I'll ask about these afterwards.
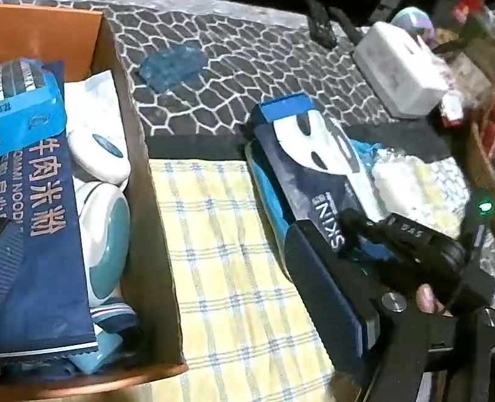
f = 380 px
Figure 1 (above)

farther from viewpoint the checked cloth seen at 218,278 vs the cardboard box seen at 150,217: the checked cloth
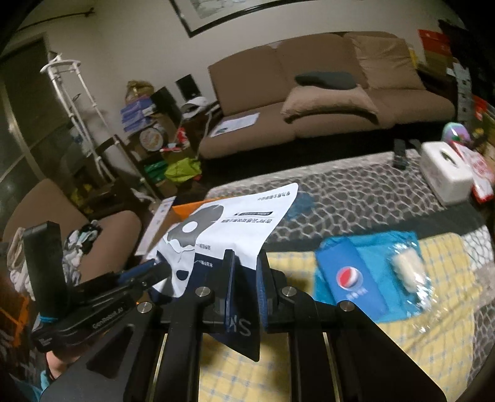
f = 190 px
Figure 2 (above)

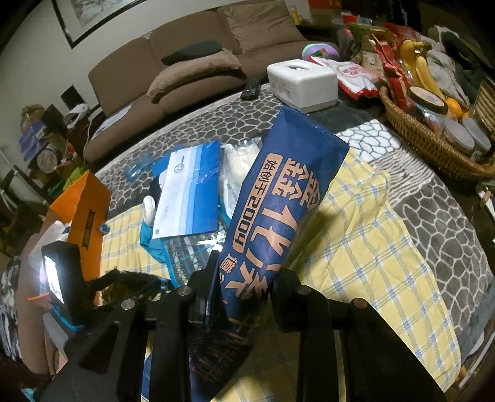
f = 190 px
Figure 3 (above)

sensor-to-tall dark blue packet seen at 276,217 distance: 9cm
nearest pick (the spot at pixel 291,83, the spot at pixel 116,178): the spot at pixel 291,83
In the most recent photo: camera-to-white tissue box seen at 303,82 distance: 32cm
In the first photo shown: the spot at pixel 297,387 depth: 31cm
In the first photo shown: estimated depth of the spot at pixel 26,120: 20cm
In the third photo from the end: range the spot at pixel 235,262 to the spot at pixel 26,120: 21cm
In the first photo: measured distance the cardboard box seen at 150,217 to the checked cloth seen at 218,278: 12cm
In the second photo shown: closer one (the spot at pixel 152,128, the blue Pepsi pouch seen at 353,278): the blue Pepsi pouch seen at 353,278
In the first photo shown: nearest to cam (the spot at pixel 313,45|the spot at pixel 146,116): the spot at pixel 146,116
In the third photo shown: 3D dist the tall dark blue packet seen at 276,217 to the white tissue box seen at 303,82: 36cm
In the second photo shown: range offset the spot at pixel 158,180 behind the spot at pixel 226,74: 29cm
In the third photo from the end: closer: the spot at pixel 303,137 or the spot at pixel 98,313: the spot at pixel 98,313
